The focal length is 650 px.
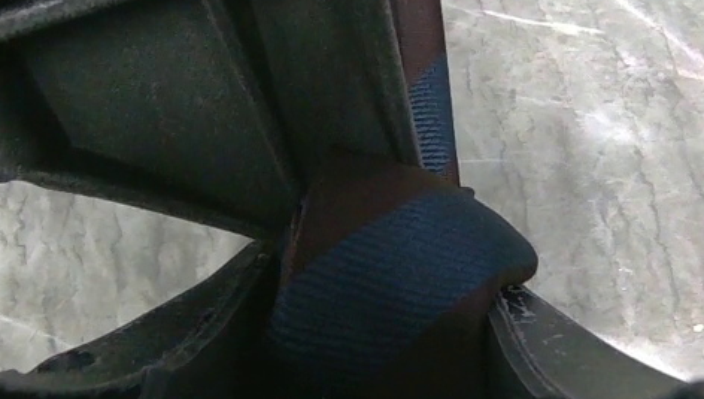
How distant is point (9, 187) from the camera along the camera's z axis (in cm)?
17.5

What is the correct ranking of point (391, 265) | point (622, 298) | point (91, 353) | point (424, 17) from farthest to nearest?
point (424, 17)
point (622, 298)
point (391, 265)
point (91, 353)

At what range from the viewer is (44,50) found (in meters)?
0.10

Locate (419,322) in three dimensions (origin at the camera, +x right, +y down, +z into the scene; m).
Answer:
(0.011, 0.019, 0.101)

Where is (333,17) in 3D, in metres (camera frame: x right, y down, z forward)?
(-0.003, -0.029, 0.102)

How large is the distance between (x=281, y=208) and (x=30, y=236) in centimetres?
8.4

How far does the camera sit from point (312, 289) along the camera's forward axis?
0.10 m

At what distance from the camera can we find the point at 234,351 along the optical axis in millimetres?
82

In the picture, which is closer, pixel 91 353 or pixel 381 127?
pixel 91 353

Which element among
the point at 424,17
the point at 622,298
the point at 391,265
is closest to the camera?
the point at 391,265

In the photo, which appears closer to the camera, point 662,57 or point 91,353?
point 91,353

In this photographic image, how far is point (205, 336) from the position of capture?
8.8 centimetres

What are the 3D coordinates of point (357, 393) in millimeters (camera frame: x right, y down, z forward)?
(1, 30, 101)

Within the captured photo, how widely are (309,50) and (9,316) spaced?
11.0 cm

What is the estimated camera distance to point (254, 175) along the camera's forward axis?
0.12 m

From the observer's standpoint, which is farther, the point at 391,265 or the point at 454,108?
the point at 454,108

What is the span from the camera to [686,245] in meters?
0.15

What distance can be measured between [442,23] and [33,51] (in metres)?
0.10

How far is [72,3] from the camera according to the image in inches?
3.38

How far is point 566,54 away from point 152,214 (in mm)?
114

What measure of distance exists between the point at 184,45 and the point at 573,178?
0.10 metres

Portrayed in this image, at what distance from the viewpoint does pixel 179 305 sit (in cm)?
10.0

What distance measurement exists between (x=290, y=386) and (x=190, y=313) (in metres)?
0.02
